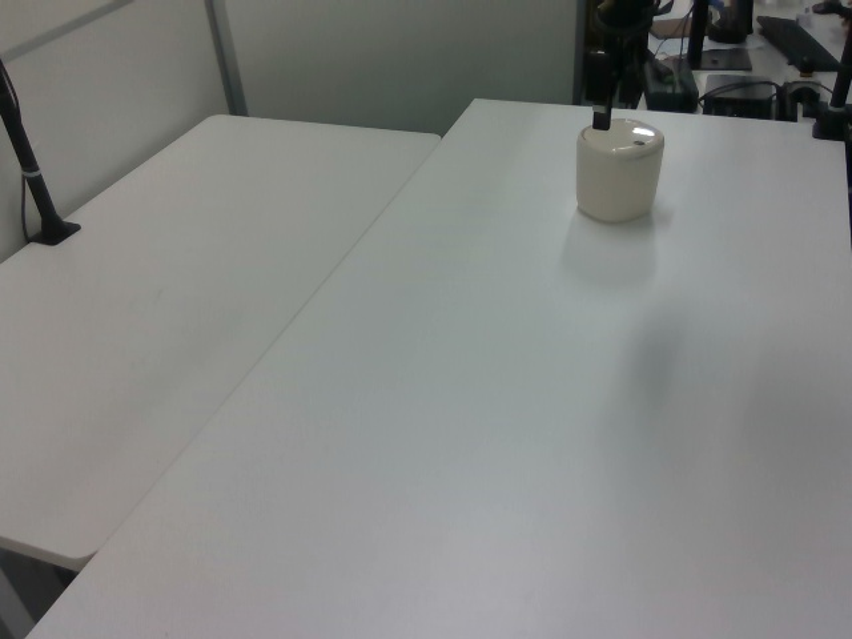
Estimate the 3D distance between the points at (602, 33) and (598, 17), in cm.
1.9
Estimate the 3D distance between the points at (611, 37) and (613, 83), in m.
0.054
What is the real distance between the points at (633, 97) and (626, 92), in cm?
1.1
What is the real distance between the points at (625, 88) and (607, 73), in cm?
12.9
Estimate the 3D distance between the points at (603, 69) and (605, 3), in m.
0.076
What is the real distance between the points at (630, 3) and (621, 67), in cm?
7.7
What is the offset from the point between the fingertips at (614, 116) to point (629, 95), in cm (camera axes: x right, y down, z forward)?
2.4, -3.3, 1.9
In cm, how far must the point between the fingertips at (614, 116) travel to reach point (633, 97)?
4.5
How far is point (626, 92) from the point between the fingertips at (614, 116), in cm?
4.6
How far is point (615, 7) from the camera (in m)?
0.952
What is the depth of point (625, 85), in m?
1.083
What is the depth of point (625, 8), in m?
0.949
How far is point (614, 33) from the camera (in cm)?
96.9
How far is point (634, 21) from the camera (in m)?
0.958
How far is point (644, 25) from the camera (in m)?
0.968
